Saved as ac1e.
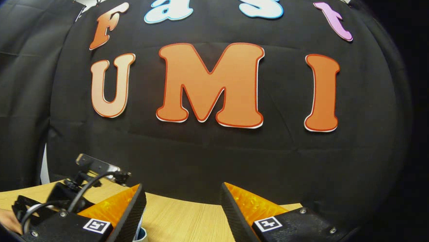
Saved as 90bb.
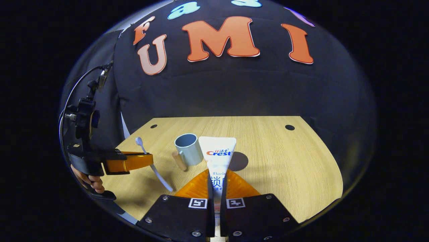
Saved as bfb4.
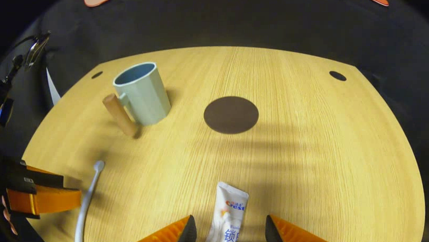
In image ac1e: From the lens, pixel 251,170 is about 0.51 m away.
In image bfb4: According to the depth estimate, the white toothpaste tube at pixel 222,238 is 0.13 m from the camera.
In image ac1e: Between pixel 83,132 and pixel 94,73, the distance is 0.38 m.
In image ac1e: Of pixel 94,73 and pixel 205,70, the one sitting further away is pixel 94,73.
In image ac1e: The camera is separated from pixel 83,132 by 0.63 m.
